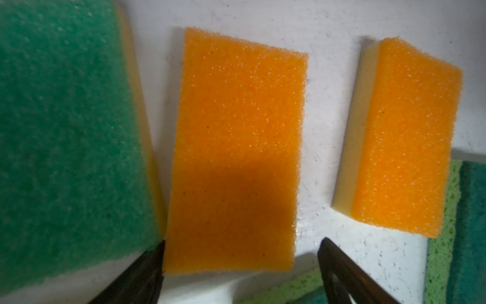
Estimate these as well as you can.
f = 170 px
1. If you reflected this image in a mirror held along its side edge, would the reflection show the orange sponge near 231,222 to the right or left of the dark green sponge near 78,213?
Left
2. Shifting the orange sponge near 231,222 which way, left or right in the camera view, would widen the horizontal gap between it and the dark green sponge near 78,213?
Right
